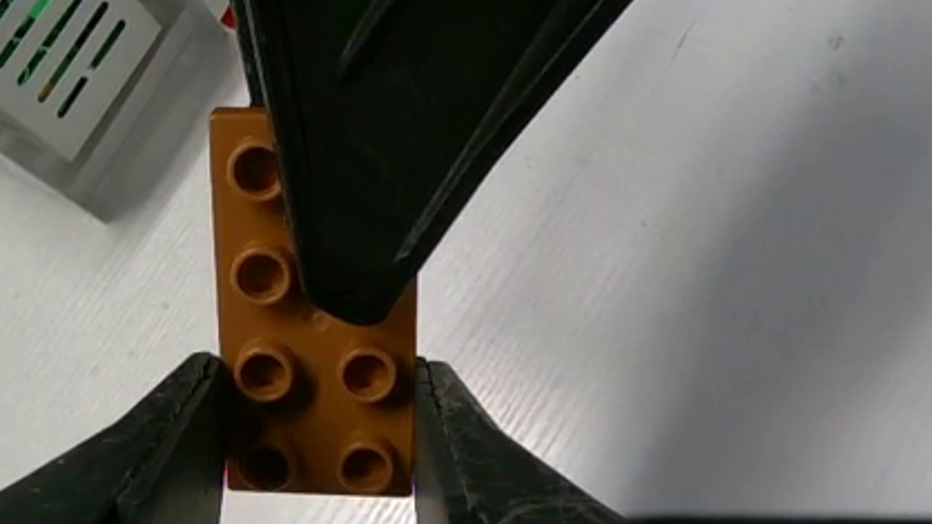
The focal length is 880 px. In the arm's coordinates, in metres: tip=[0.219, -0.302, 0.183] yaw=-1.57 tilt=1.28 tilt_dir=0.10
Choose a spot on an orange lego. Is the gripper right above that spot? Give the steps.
Orange lego: pixel (322, 382)
Going straight down, the gripper lands at: (322, 378)
Gap right in the picture ~ 0.004 m
Gap up in the picture ~ -0.003 m
Picture right, in the arm's axes = (cos(yaw), sin(yaw)) = (cos(-1.57), sin(-1.57)) = (0.001, -1.000)
Picture up, in the arm's axes = (-sin(yaw), cos(yaw)) = (1.000, 0.001)
Move = gap right * picture right + gap up * picture up = 0.004 * (0.001, -1.000) + (-0.003) * (1.000, 0.001) = (-0.003, -0.004) m
Target = tip + move = (0.219, -0.302) + (-0.003, -0.004) = (0.216, -0.306) m
Length of the move = sqrt((-0.003)**2 + (-0.004)**2) = 0.005 m
Lined up (within 0.02 m)? 0.005 < 0.02, so yes
